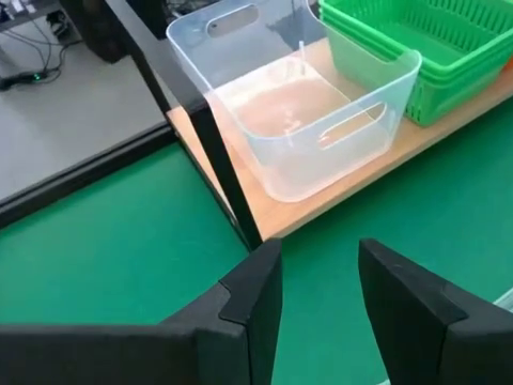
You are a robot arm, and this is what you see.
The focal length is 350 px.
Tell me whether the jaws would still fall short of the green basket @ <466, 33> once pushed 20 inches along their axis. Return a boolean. False
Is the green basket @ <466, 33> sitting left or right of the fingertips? right
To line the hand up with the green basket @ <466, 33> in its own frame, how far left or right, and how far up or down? Right 6.3 inches and up 3.5 inches
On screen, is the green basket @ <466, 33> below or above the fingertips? Above
